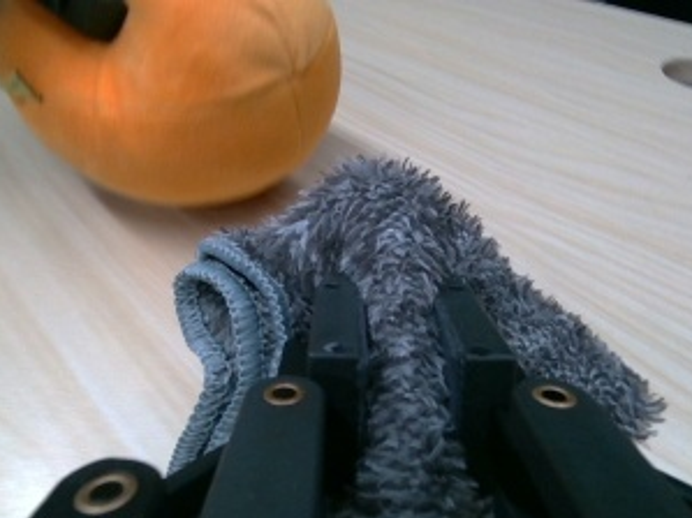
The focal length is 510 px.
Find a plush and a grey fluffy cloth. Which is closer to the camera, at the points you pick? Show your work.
Plush: at (181, 109), depth ≈ 19.5 cm
Grey fluffy cloth: at (376, 225), depth ≈ 10.8 cm
Comparison: 10.8 < 19.5
Closer: grey fluffy cloth
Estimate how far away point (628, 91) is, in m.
0.325
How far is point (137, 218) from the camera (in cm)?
24.9
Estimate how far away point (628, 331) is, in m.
0.192
